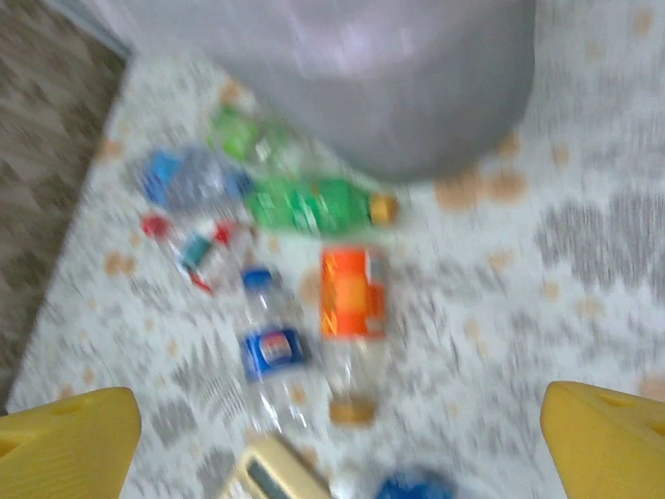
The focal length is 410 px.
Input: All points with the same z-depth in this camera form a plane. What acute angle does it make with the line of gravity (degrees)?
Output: 58 degrees
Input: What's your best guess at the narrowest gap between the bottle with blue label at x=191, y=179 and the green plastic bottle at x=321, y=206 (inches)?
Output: 0.9in
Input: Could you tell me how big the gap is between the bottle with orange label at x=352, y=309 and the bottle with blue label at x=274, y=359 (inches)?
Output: 0.9in
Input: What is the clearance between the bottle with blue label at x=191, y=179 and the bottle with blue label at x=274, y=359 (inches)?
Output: 3.6in
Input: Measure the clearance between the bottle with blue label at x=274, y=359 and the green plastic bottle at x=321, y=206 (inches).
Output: 1.7in
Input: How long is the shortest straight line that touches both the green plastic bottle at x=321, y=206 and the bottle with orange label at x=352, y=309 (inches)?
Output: 1.0in
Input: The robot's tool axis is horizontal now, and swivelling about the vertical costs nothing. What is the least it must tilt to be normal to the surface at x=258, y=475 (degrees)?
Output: 78 degrees
